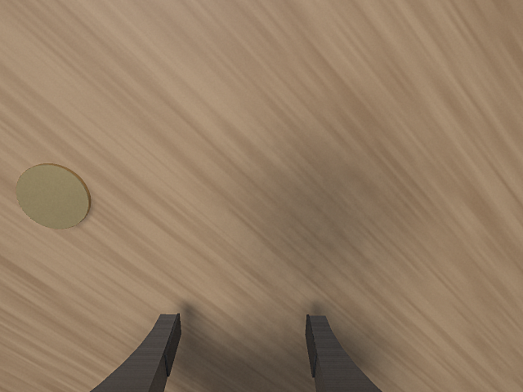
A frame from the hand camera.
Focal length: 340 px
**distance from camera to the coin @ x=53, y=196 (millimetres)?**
117 mm

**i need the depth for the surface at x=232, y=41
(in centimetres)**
10.4 cm

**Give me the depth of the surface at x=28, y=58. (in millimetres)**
103 mm

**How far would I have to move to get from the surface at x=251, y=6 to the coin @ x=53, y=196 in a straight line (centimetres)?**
9.0 cm

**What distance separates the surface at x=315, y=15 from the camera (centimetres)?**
10.2 cm

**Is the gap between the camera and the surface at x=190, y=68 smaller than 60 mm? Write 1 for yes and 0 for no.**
0

